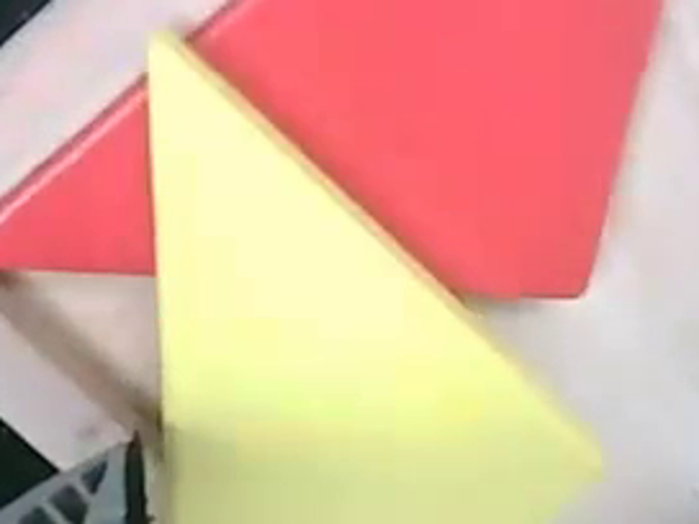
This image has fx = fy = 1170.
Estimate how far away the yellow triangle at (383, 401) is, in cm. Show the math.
Actual span ≈ 4.1 cm
Endpoints: (162, 411), (547, 395)
Span in the image = √((547 - 162)² + (411 - 395)²) = 385 px
Distance = focal length · actual span / span in the image = 1170 · 4.1 / 385 = 12.5 cm
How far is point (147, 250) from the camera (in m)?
0.125
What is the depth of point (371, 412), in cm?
12.4
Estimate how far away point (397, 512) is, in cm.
12.9
